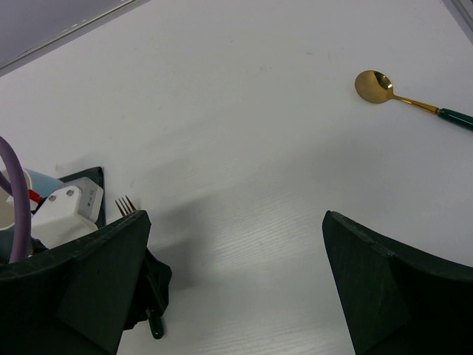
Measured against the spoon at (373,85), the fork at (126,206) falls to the left in the image.
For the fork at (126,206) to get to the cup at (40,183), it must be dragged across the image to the left.
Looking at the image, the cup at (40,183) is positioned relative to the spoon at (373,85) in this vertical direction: down.
